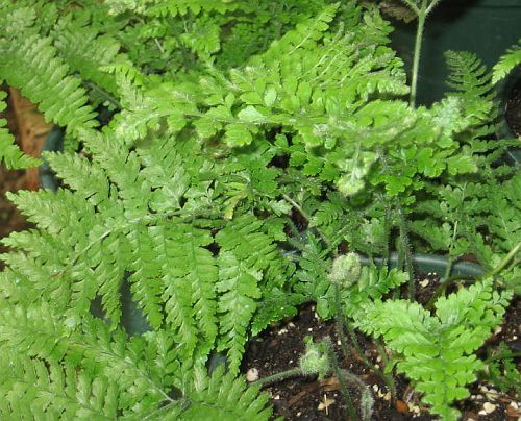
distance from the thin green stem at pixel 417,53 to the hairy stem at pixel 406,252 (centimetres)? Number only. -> 12.0
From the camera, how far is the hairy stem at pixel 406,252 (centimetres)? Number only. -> 59.1
